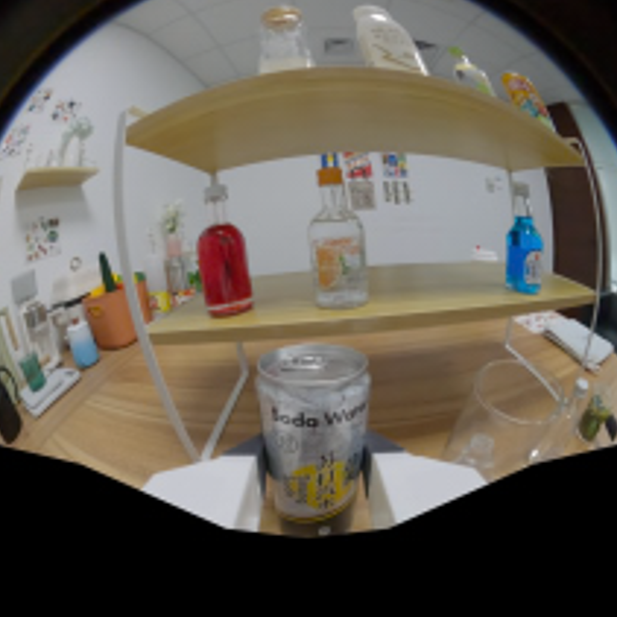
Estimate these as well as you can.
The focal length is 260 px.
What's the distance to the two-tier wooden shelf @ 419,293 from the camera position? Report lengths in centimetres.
19 cm.
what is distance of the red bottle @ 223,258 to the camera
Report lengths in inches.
7 in.
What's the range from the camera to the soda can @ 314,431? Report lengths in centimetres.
9 cm.
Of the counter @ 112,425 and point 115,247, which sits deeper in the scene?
Point 115,247.
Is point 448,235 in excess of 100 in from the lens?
No.
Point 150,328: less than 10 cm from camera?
No.
